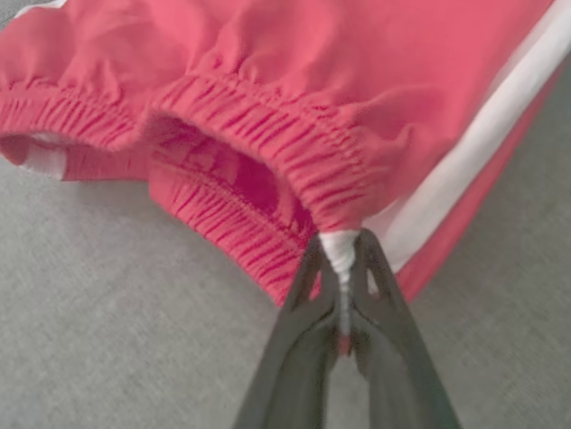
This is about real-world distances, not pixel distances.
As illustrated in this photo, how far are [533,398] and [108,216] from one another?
0.588ft

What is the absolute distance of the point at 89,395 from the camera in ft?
0.542

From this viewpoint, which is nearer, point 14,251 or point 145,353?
point 145,353

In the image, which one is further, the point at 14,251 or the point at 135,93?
the point at 14,251

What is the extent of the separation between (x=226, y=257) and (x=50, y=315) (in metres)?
0.071

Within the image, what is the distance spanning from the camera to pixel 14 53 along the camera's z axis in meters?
0.190

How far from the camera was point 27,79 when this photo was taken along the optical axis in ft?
0.592

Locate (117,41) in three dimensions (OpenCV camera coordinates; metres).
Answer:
(-0.071, -0.073, 0.188)

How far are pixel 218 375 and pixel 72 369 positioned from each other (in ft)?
0.178

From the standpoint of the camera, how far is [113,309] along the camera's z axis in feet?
0.587

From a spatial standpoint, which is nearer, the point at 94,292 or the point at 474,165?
the point at 474,165

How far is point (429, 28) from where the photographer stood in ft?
0.627

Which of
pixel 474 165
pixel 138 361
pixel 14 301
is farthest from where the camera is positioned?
pixel 14 301

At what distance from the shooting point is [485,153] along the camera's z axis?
129 mm

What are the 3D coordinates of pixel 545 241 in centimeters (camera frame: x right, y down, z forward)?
(9.8, 1.1, 15.9)

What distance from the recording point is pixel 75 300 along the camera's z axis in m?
0.185

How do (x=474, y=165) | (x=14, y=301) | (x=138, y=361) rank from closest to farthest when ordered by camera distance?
(x=474, y=165) → (x=138, y=361) → (x=14, y=301)

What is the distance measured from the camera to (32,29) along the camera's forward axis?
19.3cm

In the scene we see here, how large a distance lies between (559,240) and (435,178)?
0.241 ft

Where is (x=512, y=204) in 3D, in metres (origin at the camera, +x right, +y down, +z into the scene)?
(0.089, -0.003, 0.165)

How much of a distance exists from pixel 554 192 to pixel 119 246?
178 millimetres

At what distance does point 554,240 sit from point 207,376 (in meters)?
0.135

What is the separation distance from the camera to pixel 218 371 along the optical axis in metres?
0.159
